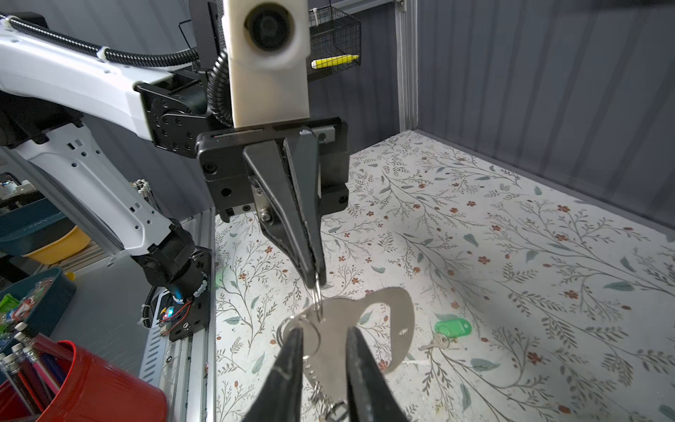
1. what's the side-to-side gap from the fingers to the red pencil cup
About 25.2 centimetres to the left, I think.
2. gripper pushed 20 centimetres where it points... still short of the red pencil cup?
No.
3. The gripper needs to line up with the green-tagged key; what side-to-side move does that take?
18.4 centimetres to the right to line up with the green-tagged key.
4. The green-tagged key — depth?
Its depth is about 33.3 centimetres.
